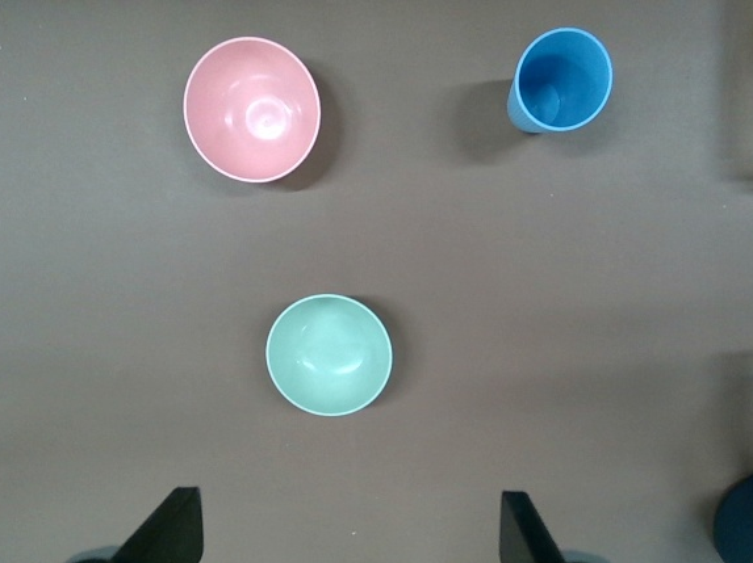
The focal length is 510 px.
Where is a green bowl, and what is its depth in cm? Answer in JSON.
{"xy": [329, 348], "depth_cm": 59.6}
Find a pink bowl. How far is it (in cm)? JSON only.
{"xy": [252, 112], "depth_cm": 53.5}
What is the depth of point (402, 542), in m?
0.649
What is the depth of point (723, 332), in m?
0.583
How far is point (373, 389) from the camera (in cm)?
56.6
